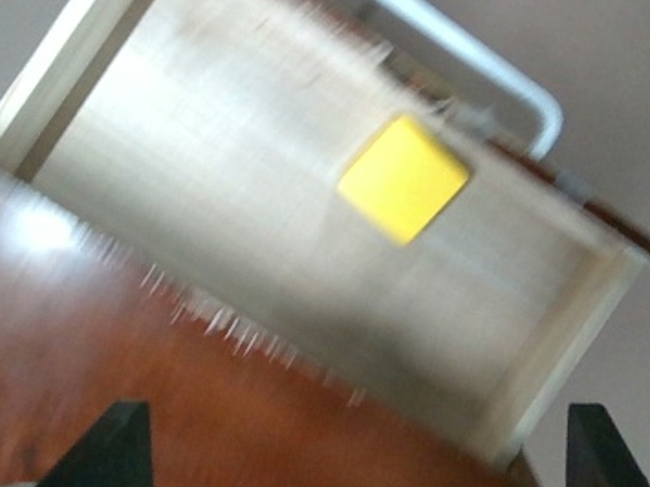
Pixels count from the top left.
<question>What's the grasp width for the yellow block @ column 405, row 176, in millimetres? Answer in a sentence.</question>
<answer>Edge to edge, the yellow block @ column 405, row 176 spans 52 millimetres.</answer>
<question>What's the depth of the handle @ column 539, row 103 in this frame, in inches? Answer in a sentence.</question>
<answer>The camera sees the handle @ column 539, row 103 at a depth of 16.2 inches.</answer>
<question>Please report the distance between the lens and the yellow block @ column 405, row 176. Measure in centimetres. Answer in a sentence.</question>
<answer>The range from the camera to the yellow block @ column 405, row 176 is 37.1 centimetres.</answer>
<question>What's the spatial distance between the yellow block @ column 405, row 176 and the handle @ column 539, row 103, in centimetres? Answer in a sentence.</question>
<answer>Taking depth into account, the yellow block @ column 405, row 176 and the handle @ column 539, row 103 are 9.6 centimetres apart.</answer>
